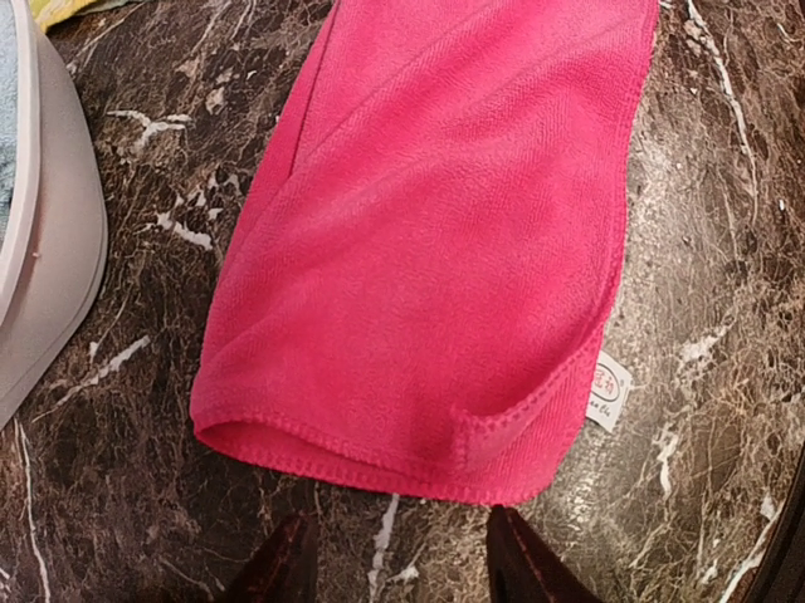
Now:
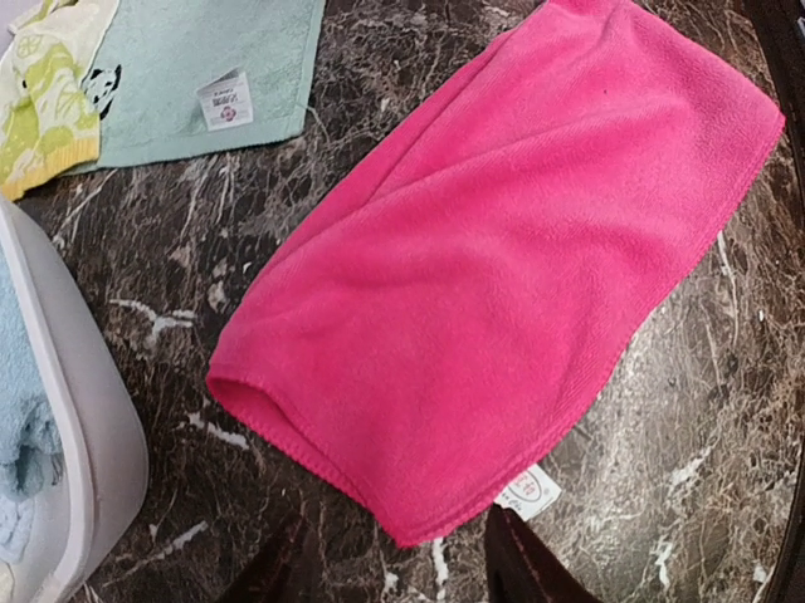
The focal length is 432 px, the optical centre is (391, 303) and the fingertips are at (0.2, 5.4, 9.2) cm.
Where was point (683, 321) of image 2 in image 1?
[700, 182]
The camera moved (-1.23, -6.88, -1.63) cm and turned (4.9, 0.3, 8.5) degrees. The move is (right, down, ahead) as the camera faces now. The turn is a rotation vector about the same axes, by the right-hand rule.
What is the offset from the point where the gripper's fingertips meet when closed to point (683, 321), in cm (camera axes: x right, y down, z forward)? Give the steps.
Match in image 1: (700, 182)
Lens distortion: too large to triangulate
Depth by eye: about 17.5 cm
Right of the camera: about 14.0 cm
Down from the camera: about 0.9 cm
From the fingertips = (right, down, depth) - fingertips = (14.0, 0.9, 17.5) - (0.2, 5.4, 9.2) = (13.8, -4.5, 8.3) cm
Between the fingers? no
